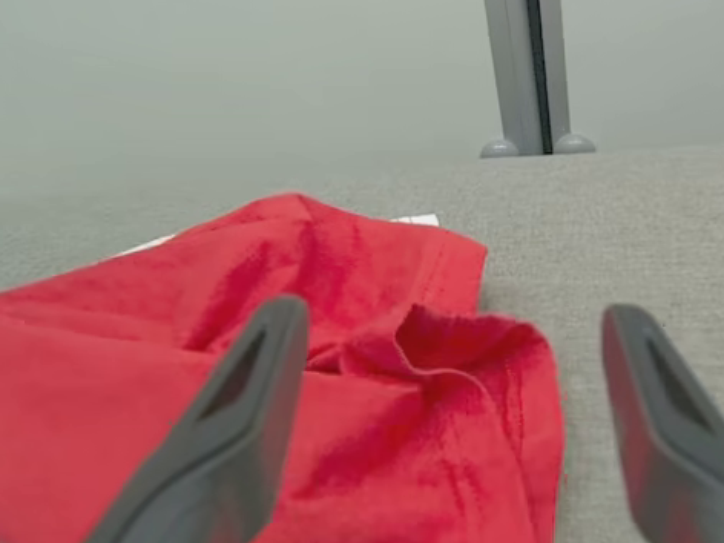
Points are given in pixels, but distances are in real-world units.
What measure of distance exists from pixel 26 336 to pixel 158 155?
0.625m

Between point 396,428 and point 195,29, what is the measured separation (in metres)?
0.626

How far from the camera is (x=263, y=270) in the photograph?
0.913 feet

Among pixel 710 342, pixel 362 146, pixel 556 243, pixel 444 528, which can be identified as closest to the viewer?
pixel 444 528

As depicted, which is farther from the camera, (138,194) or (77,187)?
(77,187)

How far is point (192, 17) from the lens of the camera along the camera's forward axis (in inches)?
29.10

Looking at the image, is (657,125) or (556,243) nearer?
(556,243)

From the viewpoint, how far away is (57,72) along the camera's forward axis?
82.4 centimetres

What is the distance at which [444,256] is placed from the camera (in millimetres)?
270

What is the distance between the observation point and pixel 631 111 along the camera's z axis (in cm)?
65.7

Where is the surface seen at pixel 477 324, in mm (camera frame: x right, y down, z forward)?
(37, 16, 235)

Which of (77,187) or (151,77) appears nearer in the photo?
(151,77)

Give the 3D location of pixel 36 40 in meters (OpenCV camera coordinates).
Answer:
(-0.328, -0.235, 0.812)

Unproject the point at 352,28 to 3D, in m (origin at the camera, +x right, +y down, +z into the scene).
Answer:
(-0.008, -0.222, 0.695)

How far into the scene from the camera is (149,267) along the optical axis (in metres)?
0.291

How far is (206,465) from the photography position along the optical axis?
0.262ft

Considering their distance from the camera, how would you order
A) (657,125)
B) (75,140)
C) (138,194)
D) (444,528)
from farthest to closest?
(75,140)
(657,125)
(138,194)
(444,528)

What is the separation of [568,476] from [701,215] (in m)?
0.160

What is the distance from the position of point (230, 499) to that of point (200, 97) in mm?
745

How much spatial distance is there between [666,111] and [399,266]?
474 mm

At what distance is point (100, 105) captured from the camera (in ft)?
2.721

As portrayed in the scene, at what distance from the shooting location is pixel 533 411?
0.218m

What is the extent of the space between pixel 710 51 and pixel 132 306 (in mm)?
535
